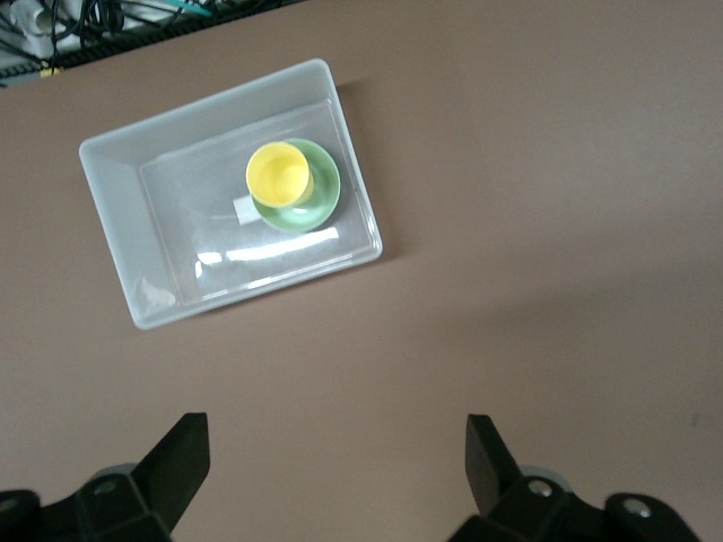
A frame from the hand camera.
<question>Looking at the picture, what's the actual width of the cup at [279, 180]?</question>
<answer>Roughly 7.3 centimetres.</answer>
